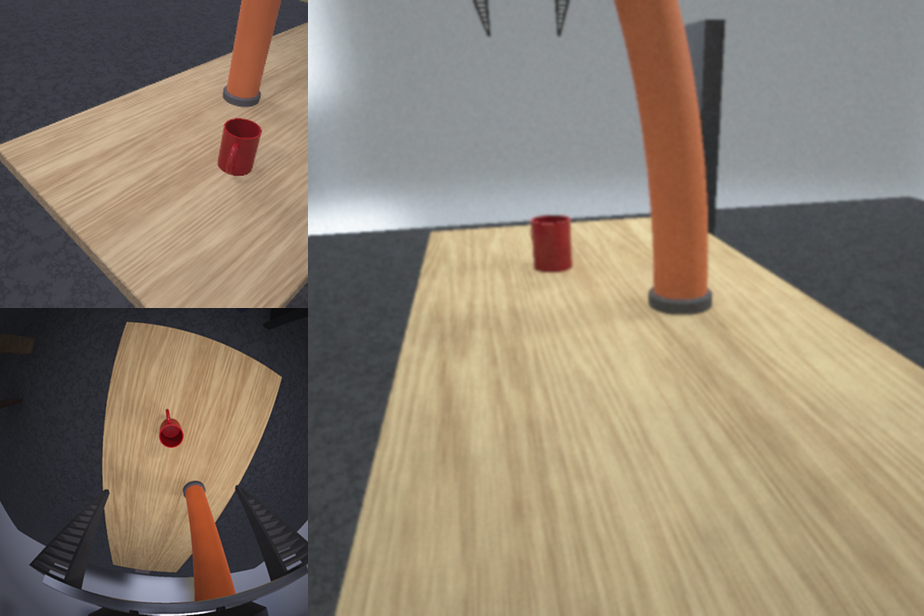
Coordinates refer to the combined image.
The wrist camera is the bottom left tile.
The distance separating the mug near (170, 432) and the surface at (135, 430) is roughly 11.4 centimeters.
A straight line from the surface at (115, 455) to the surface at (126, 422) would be 12.8 centimeters long.
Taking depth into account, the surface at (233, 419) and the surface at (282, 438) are 159.4 centimeters apart.
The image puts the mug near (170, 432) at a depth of 45.4 centimeters.
